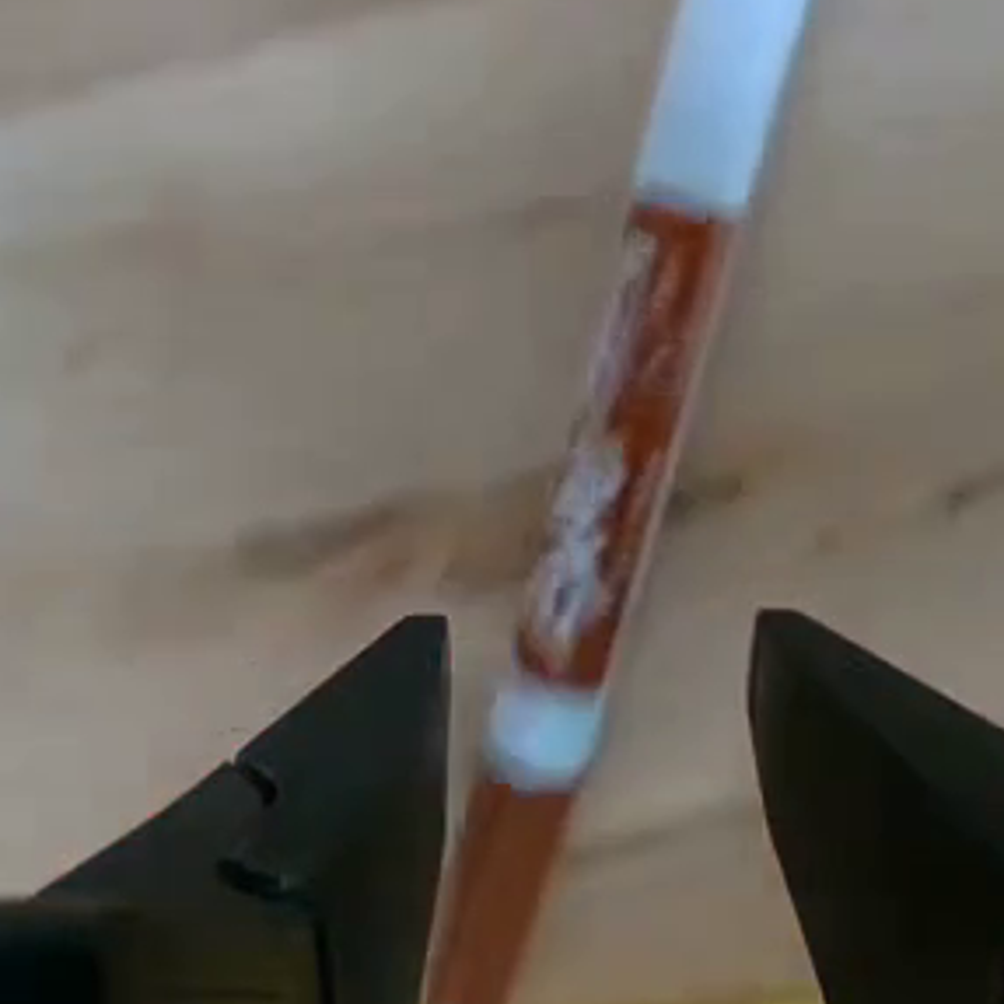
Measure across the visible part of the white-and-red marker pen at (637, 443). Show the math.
Actual size: about 1.1 cm
Edges: (576, 426), (677, 455)
Apparent size = sqrt((677 - 576)^2 + (455 - 426)^2) = 105 px
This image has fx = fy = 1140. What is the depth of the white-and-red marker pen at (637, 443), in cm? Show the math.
Distance from the camera = focal length * actual size / apparent size = 1140 * 1.1 / 105 = 11.9 cm
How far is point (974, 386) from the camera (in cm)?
11.2
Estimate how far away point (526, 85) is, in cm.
10.0
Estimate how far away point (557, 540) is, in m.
0.117
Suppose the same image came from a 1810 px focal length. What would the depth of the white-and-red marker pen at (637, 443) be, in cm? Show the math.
Distance from the camera = focal length * actual size / apparent size = 1810 * 1.1 / 105 = 19.0 cm
